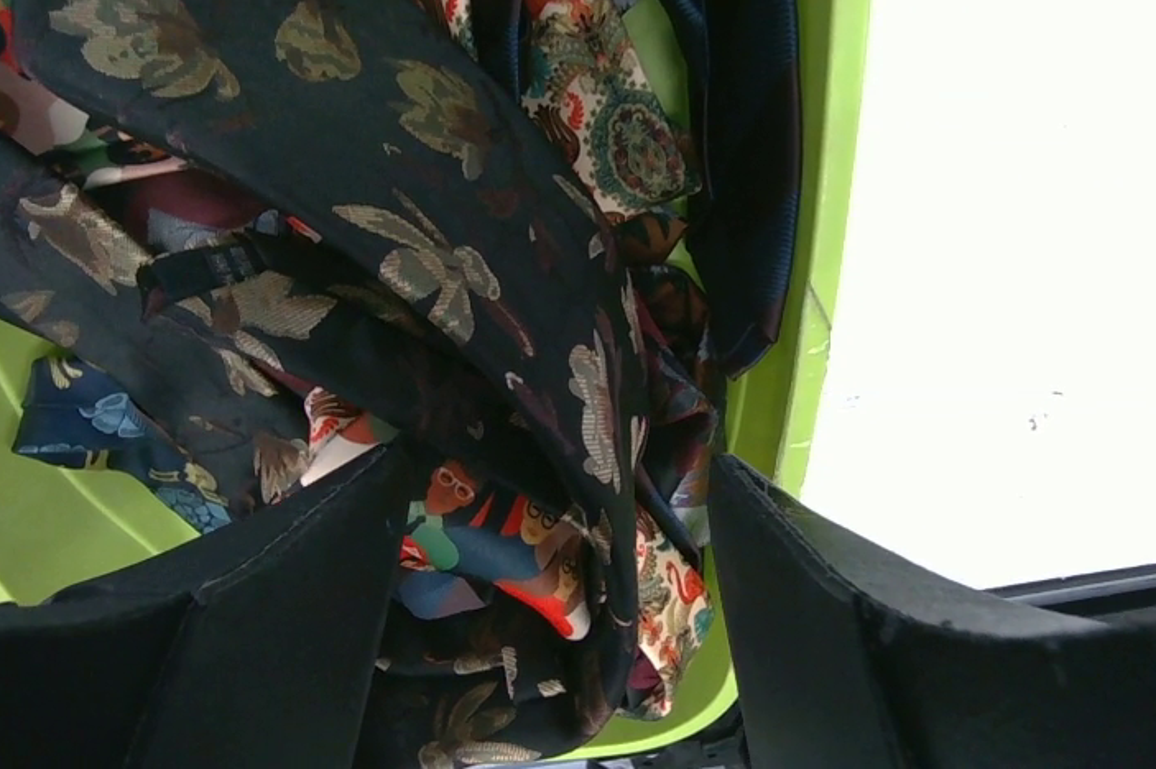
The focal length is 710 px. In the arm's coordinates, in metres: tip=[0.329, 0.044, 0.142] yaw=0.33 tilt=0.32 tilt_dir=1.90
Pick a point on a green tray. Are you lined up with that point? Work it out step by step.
Green tray: pixel (43, 526)
Where the gripper would land: (555, 459)
Offset right in the image: about -0.196 m
Offset up in the image: about -0.089 m
Image right, in the arm's axes = (cos(yaw), sin(yaw)) = (cos(0.33), sin(0.33)) = (0.946, 0.324)
Image up, in the arm's axes = (-sin(yaw), cos(yaw)) = (-0.324, 0.946)
Move = offset right * image right + offset up * image up = -0.196 * (0.946, 0.324) + (-0.089) * (-0.324, 0.946) = (-0.157, -0.148) m
Goal = tip + move = (0.329, 0.044) + (-0.157, -0.148) = (0.172, -0.104) m
Distance to move = sqrt((-0.157)^2 + (-0.148)^2) = 0.216 m
Lined up (within 0.02 m)? 0.216 >= 0.02, so no
